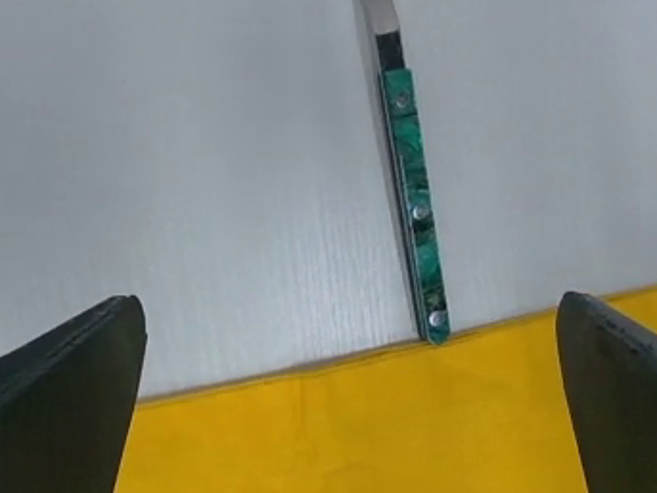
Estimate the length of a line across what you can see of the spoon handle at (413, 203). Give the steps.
Actual span: about 12.8 cm
Edge pixels: (389, 34), (434, 341)
Apparent span = sqrt((434 - 389)^2 + (341 - 34)^2) = 310 px
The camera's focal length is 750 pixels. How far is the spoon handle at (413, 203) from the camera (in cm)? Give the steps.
Distance = focal length * actual span / apparent span = 750 * 12.8 / 310 = 31.0 cm
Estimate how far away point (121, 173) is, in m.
0.273
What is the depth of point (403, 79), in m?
0.299
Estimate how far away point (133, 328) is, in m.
0.143
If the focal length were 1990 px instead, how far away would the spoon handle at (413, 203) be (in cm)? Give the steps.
Distance = focal length * actual span / apparent span = 1990 * 12.8 / 310 = 82.2 cm
